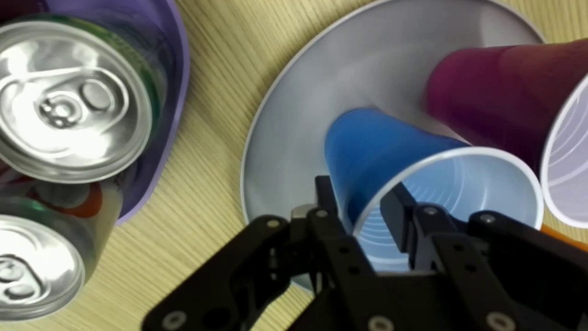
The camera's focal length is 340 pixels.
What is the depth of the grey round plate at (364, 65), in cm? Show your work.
True size: about 21.7 cm
Opposite edges: (244, 152), (520, 17)
Size in the image = sqrt((520 - 244)^2 + (152 - 17)^2) = 307 px
Depth = focal length * true size / size in the image = 340 * 21.7 / 307 = 24.0 cm
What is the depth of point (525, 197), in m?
0.160
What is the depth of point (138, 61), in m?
0.118
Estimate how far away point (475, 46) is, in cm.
23.6
